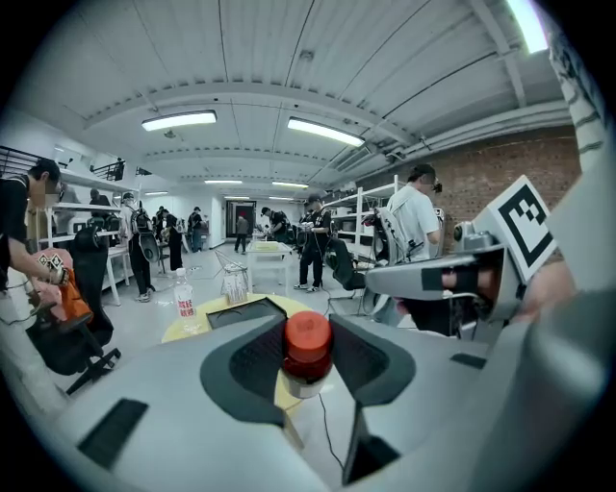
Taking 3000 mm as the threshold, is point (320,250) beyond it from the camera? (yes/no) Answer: no
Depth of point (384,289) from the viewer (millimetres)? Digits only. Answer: 133
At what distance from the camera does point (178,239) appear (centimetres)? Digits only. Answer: 253.8
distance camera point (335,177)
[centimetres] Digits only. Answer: 442.4
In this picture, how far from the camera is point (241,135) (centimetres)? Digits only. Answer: 232.0
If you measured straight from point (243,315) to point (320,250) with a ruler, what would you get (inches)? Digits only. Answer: 78.3
